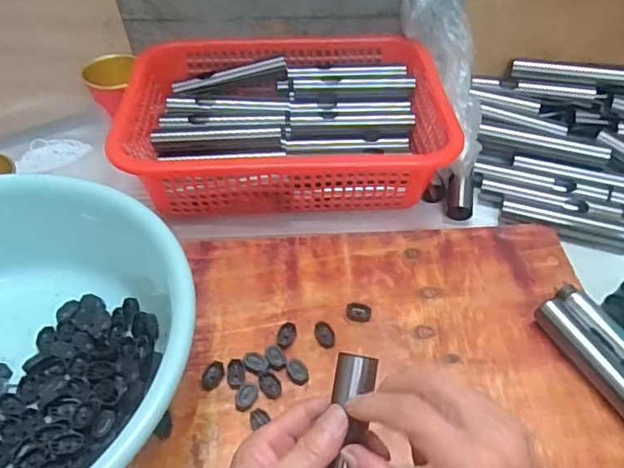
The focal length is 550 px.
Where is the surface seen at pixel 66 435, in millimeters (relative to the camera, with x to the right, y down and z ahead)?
(-168, 138, 372)

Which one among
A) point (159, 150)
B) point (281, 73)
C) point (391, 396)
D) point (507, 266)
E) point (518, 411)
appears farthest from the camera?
point (281, 73)

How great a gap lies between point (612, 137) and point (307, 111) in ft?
1.105

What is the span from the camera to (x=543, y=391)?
42.7cm

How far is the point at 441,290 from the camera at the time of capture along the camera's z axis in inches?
19.44

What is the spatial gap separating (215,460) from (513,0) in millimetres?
569

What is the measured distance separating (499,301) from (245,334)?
0.742ft

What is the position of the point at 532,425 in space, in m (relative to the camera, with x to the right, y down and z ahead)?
(0.165, 0.143, 0.408)

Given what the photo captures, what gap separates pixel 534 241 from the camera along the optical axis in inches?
21.07

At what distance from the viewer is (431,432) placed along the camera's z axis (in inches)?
10.95

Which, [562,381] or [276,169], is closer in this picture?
[562,381]

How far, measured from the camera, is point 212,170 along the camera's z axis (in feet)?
1.695

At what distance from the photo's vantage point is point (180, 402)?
0.418m

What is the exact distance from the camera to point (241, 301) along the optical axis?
0.486m

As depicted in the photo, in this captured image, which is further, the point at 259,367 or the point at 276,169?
the point at 276,169

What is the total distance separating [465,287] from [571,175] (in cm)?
20.3

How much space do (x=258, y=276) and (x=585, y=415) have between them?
0.955 feet

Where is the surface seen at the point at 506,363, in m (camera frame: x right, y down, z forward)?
(0.158, 0.105, 0.442)

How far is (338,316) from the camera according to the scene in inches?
18.55

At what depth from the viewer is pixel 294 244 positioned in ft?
1.751

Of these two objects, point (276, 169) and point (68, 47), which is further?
point (68, 47)

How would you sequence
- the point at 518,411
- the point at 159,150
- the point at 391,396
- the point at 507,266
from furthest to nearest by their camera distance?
the point at 159,150 → the point at 507,266 → the point at 518,411 → the point at 391,396

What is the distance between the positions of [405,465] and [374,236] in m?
0.256
